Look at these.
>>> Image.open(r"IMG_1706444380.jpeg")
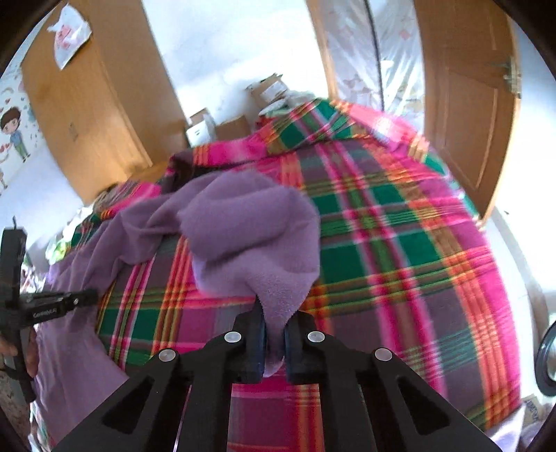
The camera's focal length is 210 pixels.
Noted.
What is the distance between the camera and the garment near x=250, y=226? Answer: 16.7 cm
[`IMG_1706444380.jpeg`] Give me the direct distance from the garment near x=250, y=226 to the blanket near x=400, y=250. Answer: 13.2 cm
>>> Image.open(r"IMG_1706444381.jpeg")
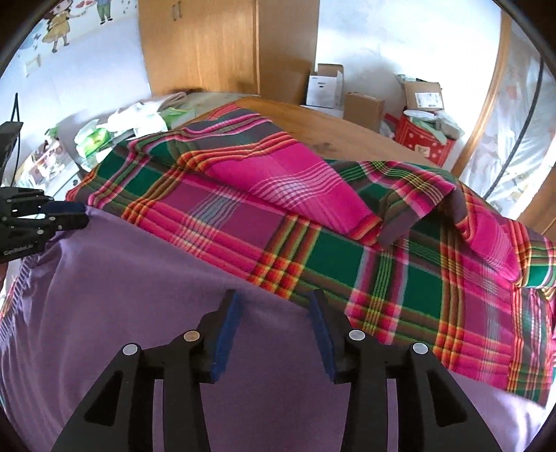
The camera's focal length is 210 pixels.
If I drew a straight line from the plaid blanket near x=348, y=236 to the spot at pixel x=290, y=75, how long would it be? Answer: 101.2 cm
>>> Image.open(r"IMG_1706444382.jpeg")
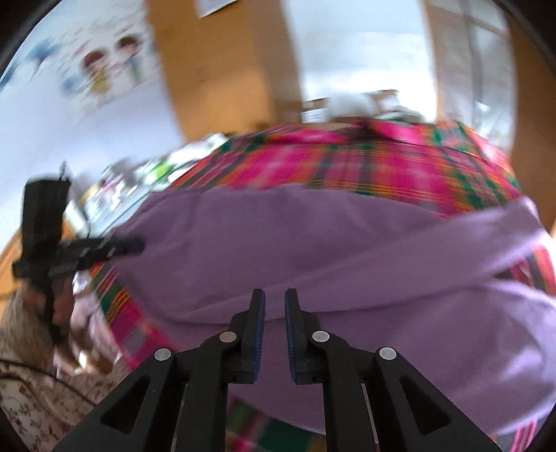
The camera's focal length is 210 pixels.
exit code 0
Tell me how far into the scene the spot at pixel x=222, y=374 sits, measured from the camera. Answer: 5.8 cm
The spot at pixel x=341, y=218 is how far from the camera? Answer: 21.2 cm
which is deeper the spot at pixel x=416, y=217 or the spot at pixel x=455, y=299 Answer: the spot at pixel x=416, y=217
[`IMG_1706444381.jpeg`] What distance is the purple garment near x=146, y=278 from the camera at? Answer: 12.6 cm
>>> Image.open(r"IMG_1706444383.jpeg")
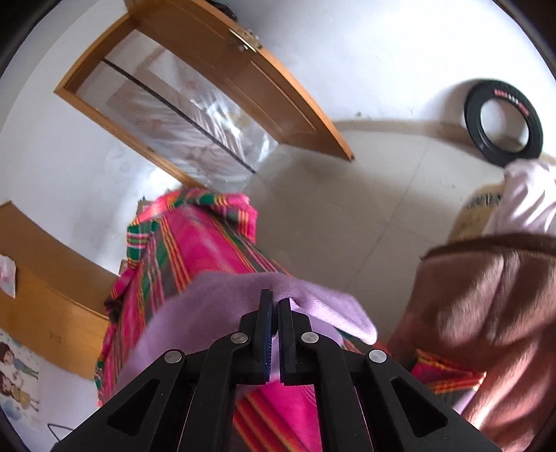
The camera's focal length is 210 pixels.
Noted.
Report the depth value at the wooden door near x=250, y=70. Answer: 90.8 cm
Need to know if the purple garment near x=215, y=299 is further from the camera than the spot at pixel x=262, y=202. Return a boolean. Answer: false
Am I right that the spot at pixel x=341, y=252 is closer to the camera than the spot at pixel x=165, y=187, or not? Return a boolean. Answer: true
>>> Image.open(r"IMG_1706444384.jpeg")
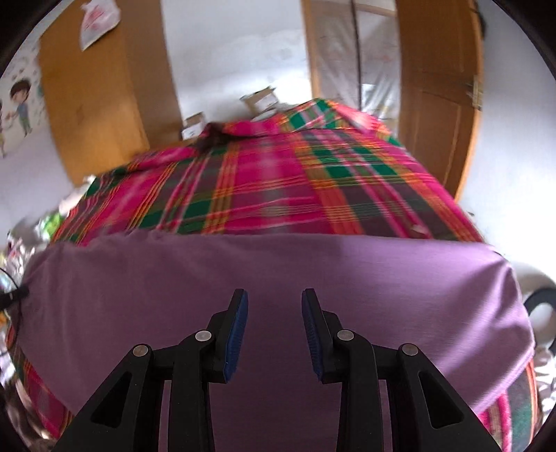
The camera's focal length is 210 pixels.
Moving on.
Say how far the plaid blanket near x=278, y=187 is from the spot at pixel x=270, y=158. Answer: 10.4 cm
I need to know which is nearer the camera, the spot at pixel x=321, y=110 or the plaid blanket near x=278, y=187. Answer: the plaid blanket near x=278, y=187
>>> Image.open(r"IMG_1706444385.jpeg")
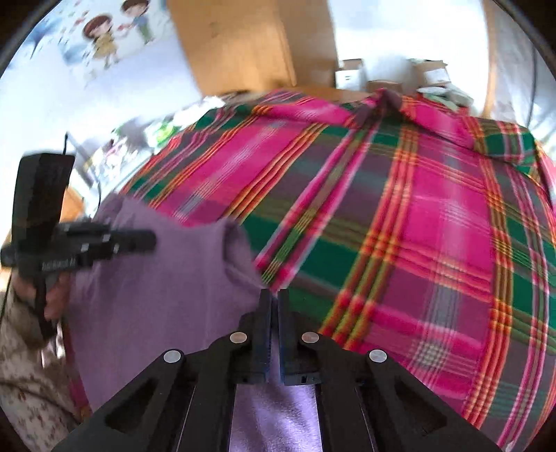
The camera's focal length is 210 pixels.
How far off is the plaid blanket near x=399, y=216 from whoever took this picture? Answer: 16.9 cm
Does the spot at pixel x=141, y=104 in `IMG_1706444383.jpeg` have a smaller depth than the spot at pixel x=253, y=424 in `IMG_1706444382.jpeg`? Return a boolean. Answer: false
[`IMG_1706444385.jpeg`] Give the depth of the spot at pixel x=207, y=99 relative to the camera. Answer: 59.6 cm
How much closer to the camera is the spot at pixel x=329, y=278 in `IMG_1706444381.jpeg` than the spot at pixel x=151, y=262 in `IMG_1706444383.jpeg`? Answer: 28.3 cm
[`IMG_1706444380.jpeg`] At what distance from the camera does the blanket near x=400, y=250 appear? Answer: 16.9 cm
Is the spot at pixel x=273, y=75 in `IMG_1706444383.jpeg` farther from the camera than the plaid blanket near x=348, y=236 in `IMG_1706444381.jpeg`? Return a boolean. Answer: true
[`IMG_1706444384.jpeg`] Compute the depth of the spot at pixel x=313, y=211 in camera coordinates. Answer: 22.9 cm
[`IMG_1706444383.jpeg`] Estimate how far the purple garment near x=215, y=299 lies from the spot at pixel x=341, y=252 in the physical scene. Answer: 86.1 cm
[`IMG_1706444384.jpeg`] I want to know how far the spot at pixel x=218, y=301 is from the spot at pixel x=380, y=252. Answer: 12.6 cm
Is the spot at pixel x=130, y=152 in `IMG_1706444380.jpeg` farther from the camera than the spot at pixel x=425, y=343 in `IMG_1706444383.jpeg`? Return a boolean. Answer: true
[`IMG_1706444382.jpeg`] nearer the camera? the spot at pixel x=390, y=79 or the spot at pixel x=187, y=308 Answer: the spot at pixel x=187, y=308
